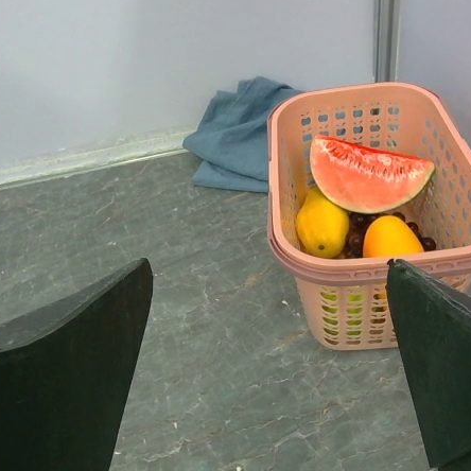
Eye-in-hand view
Q1. Does forward motion of 62 centimeters put the gripper's fingertips on the far side of the point level with the watermelon wedge?
A1. yes

Q2. Would the fingertips go beyond being level with the pink basket @ (391, 116) if the gripper moved 20 centimeters the way it points?
A2. no

Q3. Would moving right or moving left take the gripper away from the watermelon wedge?
A3. left

Q4. Is the pink basket @ (391, 116) to the left or right of the gripper in the image?
A4. right

